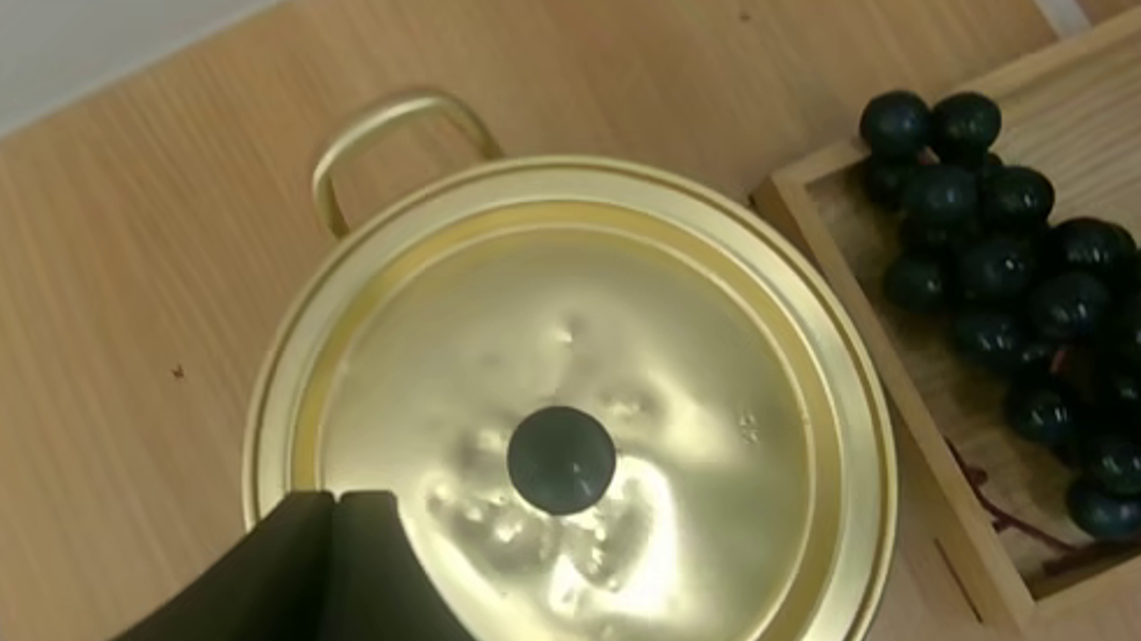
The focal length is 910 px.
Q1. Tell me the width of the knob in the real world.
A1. 2.6 centimetres.

